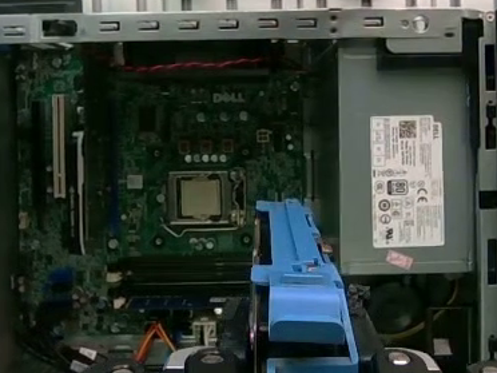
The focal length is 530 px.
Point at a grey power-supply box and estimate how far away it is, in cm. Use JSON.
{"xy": [404, 174], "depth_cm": 31.2}
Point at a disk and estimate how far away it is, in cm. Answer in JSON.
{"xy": [297, 288], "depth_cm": 13.7}
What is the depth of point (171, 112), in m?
0.45
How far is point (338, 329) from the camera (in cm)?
12.1
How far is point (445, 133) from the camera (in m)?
0.31
